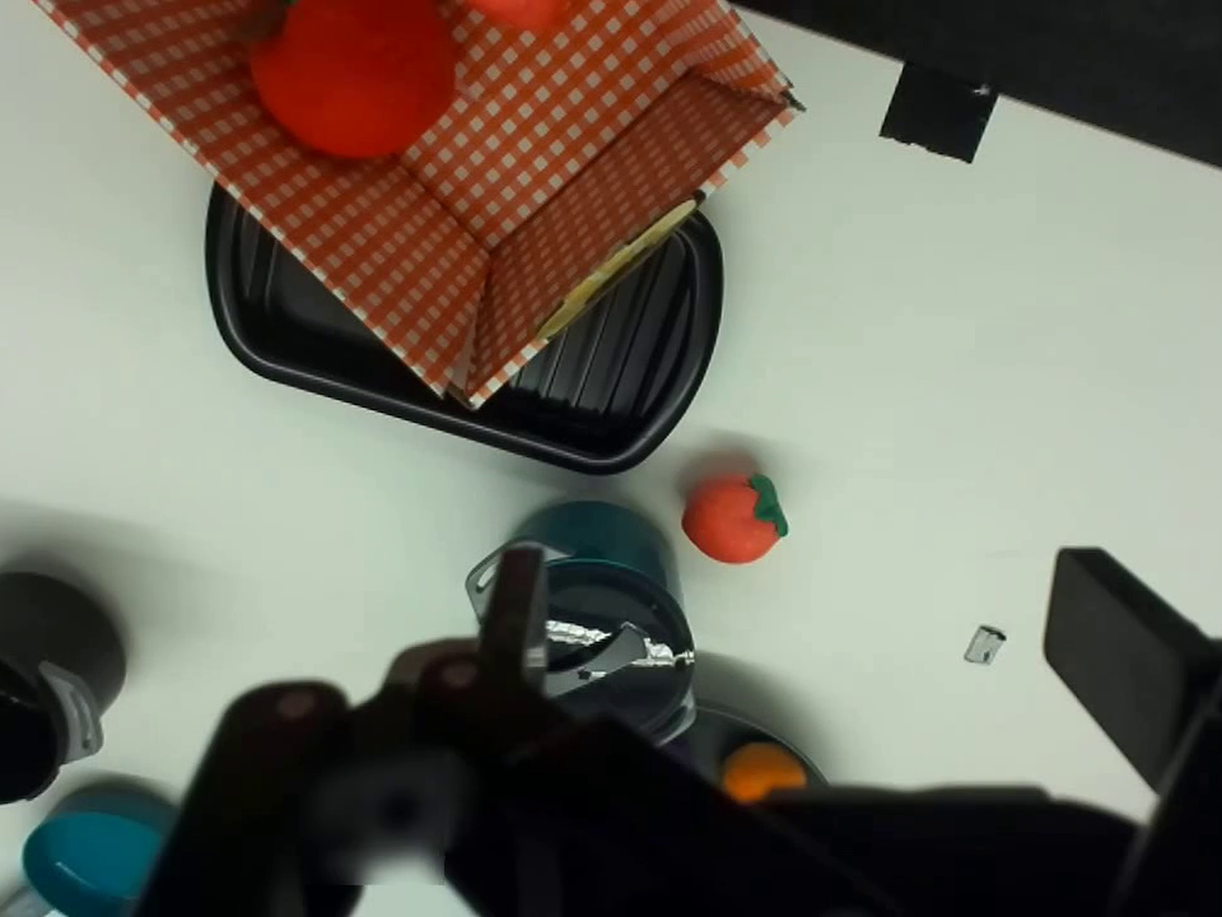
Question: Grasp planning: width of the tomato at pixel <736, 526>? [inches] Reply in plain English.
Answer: Measured across, the tomato at pixel <736, 526> comes to 2.1 in.

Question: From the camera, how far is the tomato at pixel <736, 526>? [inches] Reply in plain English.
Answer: The z-distance from the camera to the tomato at pixel <736, 526> is 19.9 in.

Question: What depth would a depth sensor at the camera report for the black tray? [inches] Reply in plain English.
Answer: The camera sees the black tray at a depth of 20.7 in.

